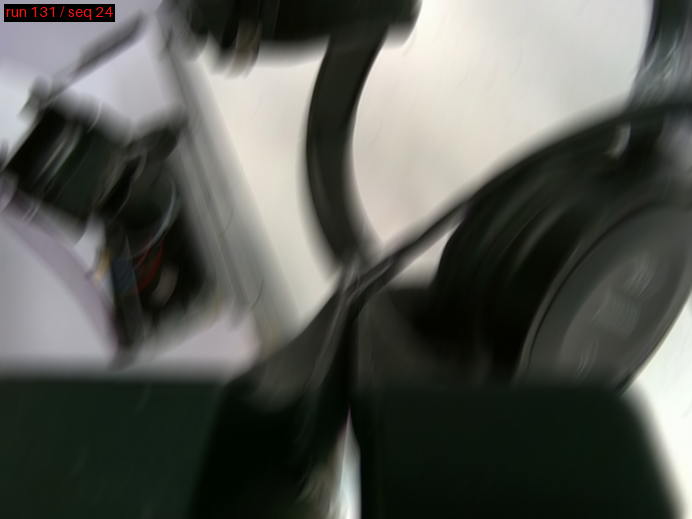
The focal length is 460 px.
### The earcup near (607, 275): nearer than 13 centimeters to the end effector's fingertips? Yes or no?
yes

